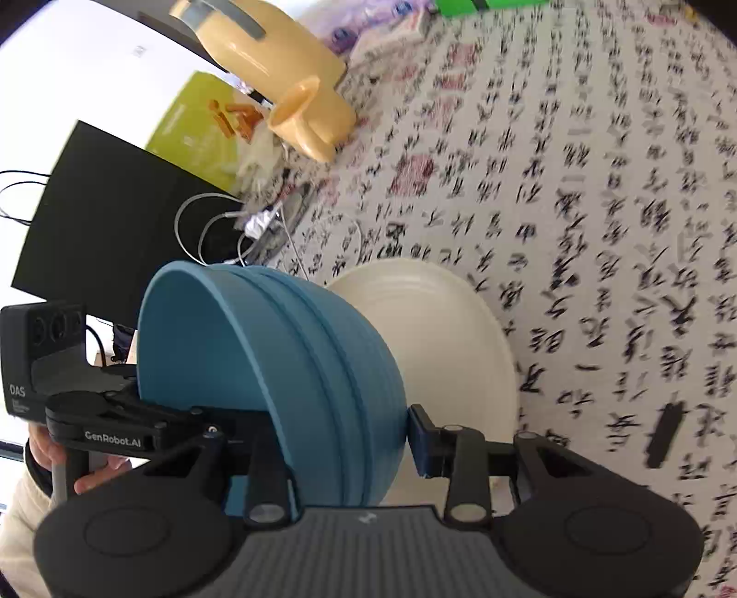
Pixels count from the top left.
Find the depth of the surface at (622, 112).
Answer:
18.1 centimetres
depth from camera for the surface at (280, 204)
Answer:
41.7 centimetres
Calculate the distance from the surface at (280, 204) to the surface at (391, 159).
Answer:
16.7 centimetres
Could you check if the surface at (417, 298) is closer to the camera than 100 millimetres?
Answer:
No
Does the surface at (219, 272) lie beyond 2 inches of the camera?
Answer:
Yes
